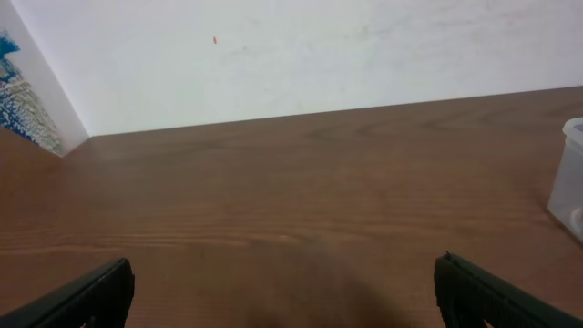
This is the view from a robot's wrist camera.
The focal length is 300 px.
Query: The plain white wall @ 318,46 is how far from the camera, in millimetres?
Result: around 535 millimetres
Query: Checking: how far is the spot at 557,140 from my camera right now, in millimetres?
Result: around 422 millimetres
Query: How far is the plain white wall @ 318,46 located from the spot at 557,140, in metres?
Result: around 0.397 metres
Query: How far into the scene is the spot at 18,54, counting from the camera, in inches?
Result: around 20.6 inches
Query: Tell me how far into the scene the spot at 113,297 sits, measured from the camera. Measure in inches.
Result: around 3.3 inches
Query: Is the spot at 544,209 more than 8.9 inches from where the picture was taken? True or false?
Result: true
